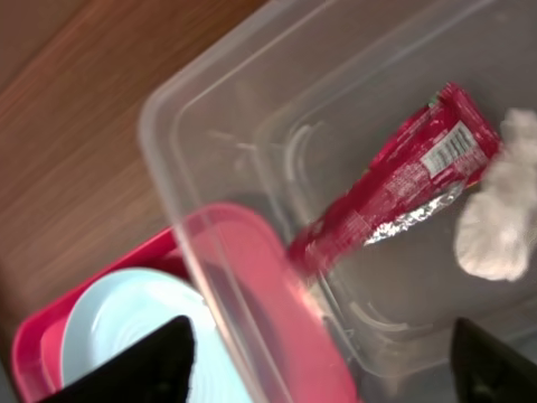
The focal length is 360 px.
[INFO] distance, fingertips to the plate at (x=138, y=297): 24 cm
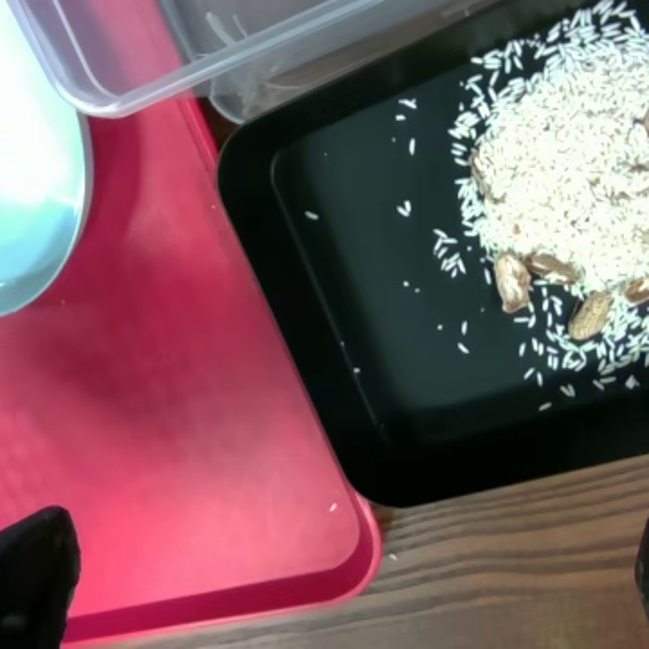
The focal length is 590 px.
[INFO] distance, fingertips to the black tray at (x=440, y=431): 21 cm
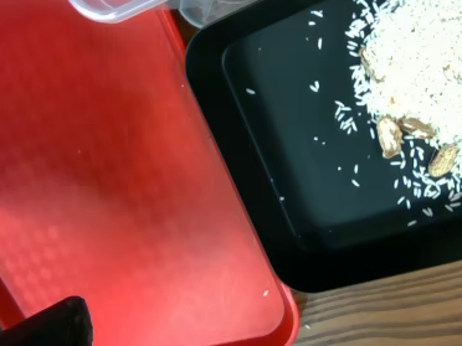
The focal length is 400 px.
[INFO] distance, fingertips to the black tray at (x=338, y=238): 21 cm
